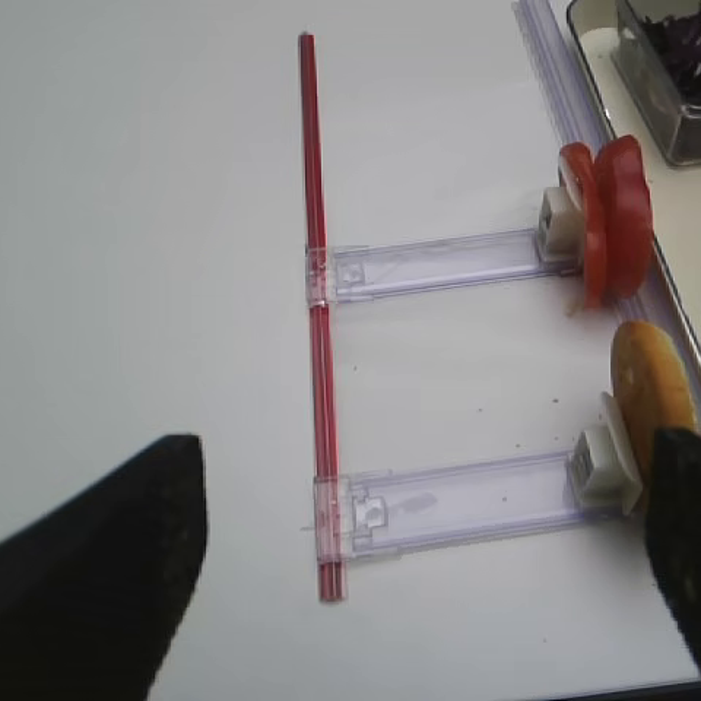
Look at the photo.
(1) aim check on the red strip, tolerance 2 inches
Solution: Nope.
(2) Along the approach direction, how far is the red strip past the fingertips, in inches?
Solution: 9.3
